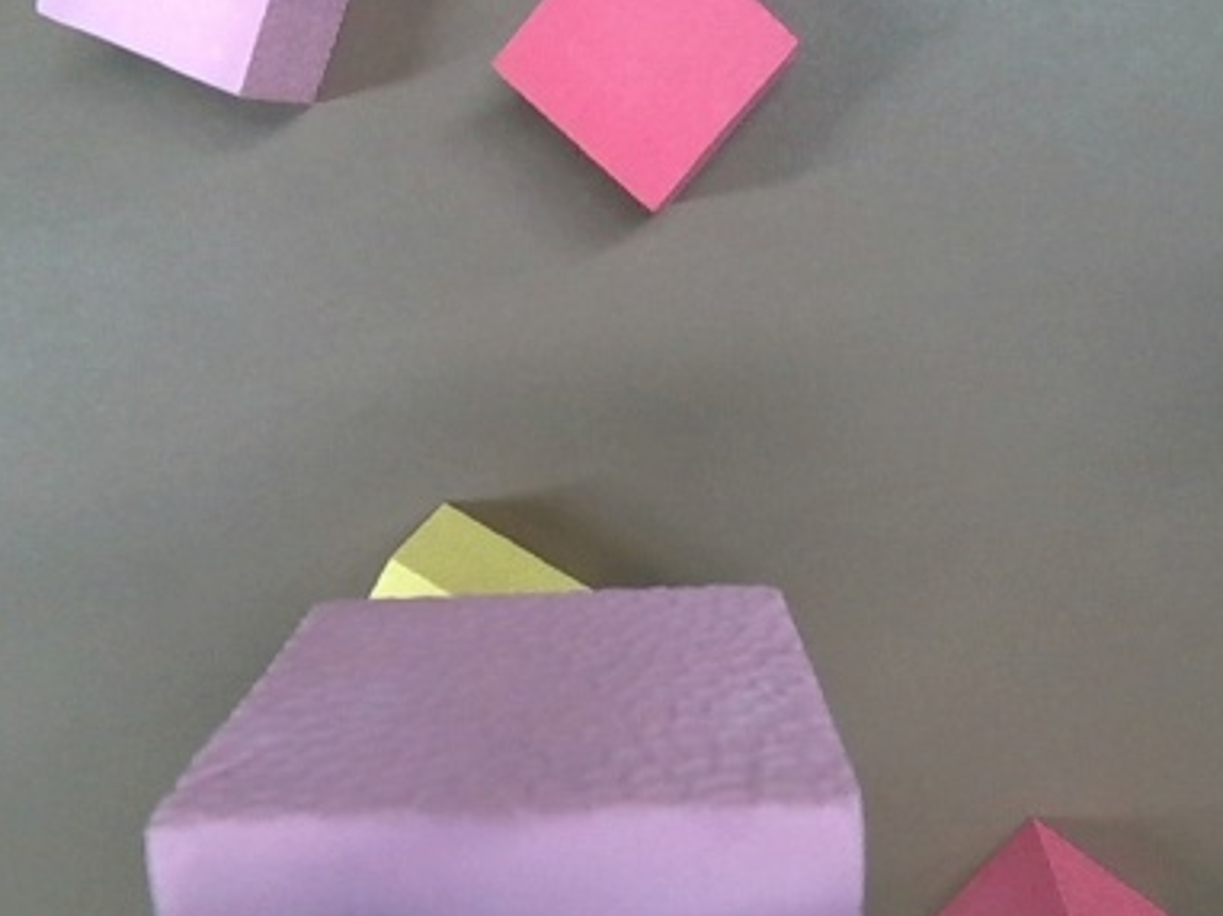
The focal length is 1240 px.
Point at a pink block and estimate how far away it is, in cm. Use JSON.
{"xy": [648, 52], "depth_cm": 32.6}
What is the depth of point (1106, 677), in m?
0.414
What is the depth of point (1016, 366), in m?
0.393
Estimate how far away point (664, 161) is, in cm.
33.3
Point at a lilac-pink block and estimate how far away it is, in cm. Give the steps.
Pixel: (504, 869)
Edges: (159, 908), (860, 894)
Apparent size = √((860 − 159)² + (908 − 894)²) = 701 px
Real size ≈ 5.7 cm
Depth = focal length × real size / apparent size = 1240 × 5.7 / 701 = 10.1 cm
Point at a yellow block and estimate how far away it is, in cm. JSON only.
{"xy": [449, 555], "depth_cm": 39.0}
